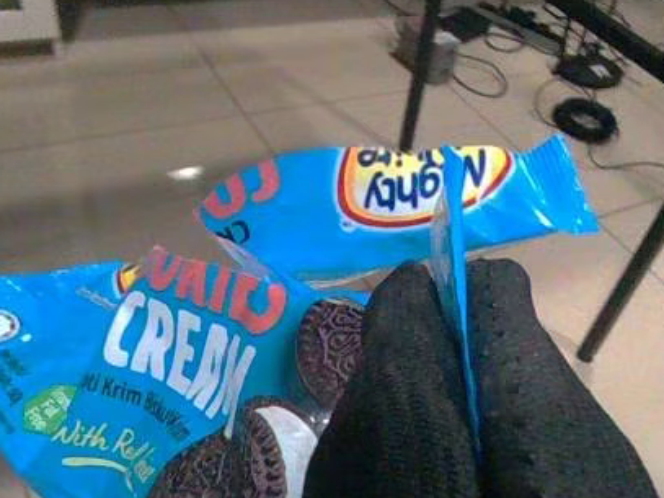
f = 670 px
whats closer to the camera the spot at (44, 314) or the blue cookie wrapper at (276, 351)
blue cookie wrapper at (276, 351)
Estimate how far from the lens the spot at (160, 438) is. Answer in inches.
5.2
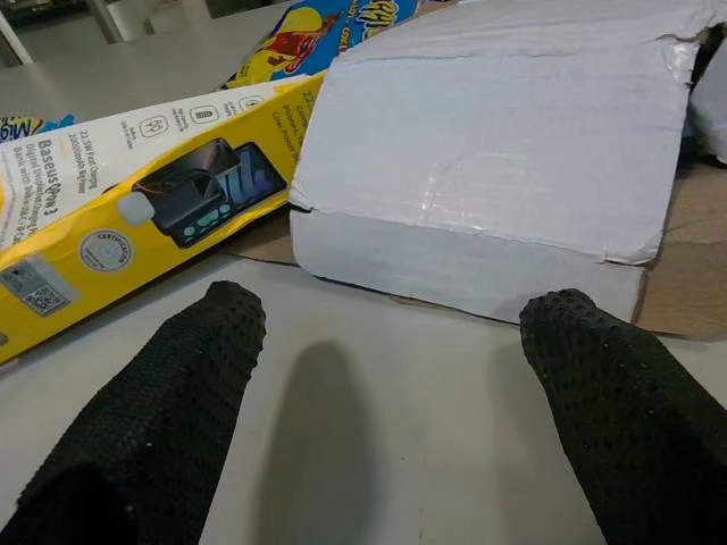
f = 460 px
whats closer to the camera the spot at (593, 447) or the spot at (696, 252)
spot at (593, 447)
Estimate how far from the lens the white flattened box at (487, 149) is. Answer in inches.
4.5
